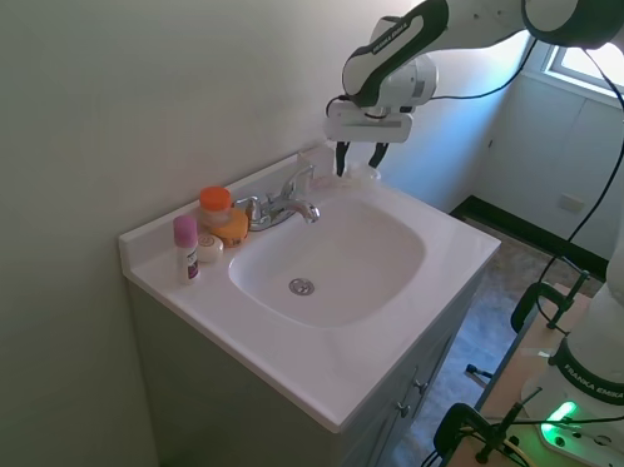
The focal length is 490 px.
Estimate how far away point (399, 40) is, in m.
0.781
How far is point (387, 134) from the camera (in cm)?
109.5
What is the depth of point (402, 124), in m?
1.087
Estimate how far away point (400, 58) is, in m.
0.787
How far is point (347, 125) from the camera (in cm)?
105.1
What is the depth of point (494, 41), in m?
0.739
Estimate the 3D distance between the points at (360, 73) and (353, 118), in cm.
18.6
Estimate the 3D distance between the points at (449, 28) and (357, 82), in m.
0.189
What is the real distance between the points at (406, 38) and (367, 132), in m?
0.313
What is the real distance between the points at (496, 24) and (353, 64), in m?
0.256
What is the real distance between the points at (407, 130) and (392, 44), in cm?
31.9
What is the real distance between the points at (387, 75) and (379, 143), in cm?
29.0
